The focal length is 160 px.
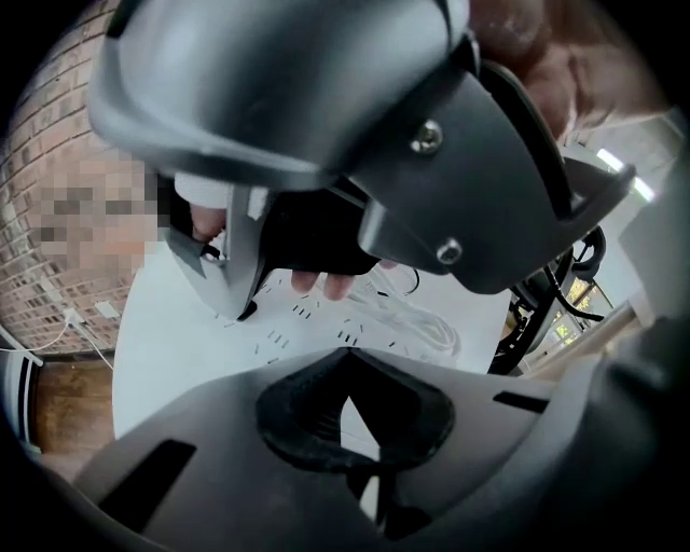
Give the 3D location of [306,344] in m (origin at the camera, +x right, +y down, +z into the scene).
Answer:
(-0.031, 0.056, 0.119)

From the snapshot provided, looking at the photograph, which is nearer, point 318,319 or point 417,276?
point 318,319

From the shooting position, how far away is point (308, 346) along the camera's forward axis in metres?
0.118

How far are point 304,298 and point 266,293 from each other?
36 millimetres

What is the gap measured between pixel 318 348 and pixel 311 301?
4.7cm

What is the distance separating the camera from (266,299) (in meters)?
0.138

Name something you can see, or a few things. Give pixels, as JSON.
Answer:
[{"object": "bundled white cable", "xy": [415, 318]}]

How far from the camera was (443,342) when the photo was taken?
17.7cm

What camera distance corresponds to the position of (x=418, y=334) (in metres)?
0.170

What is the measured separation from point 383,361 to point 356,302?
0.318 feet

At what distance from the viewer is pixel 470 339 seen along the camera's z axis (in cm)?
19.8

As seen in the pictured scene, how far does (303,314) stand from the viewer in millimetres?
138

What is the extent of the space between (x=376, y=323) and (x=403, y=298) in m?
0.087

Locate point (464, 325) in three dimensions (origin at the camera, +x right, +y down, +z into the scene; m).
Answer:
(0.185, 0.083, 0.216)

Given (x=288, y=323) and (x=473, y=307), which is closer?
(x=288, y=323)

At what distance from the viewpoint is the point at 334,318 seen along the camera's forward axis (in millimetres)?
143

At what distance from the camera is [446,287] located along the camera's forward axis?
11.08 inches

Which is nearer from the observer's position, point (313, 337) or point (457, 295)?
point (313, 337)
